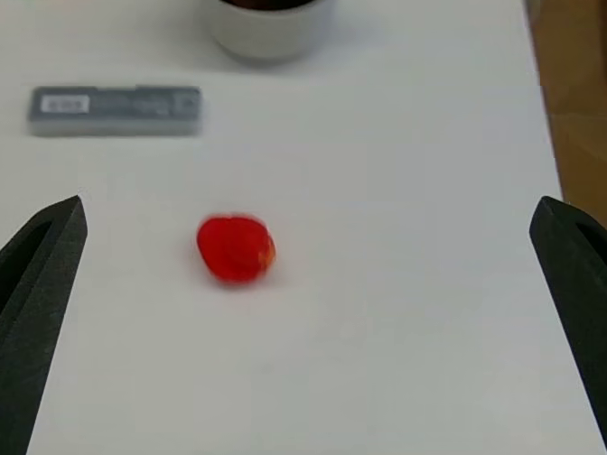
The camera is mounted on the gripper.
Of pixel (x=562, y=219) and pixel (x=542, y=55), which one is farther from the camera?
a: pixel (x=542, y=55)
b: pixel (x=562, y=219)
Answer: a
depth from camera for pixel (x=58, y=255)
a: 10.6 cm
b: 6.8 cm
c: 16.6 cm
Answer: a
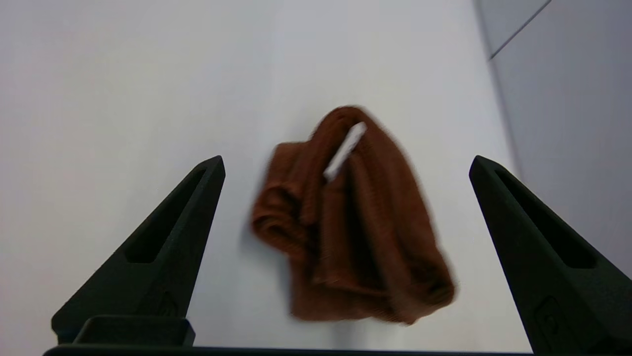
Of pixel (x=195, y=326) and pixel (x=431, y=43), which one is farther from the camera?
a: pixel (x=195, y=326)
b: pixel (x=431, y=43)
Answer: b
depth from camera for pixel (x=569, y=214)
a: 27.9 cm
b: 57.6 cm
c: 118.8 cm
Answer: a
